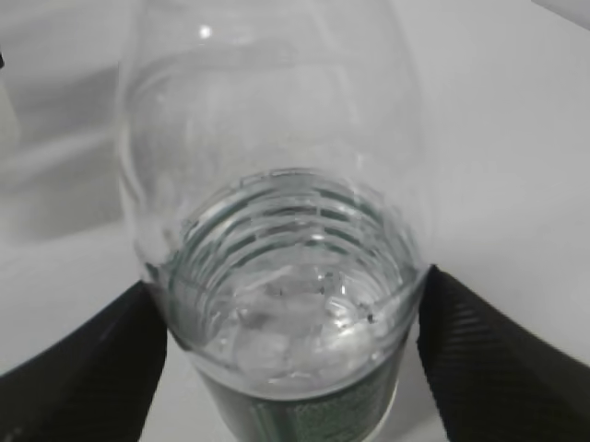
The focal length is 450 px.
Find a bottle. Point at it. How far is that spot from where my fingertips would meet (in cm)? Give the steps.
Where the fingertips would meet: pixel (292, 299), depth ≈ 12.1 cm
Bottle: pixel (273, 158), depth ≈ 25.7 cm
Ahead = object depth - fingertip depth = 25.7 - 12.1 = 13.6 cm
Right of the fingertips ≈ -1.2 cm
Down from the fingertips ≈ -5.1 cm
Total distance = √(ahead² + right² + down²) = √(13.6² + (-1.2)² + (-5.1)²) = 14.6 cm
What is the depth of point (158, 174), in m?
0.251
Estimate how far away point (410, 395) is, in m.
0.165
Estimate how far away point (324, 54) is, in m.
0.324
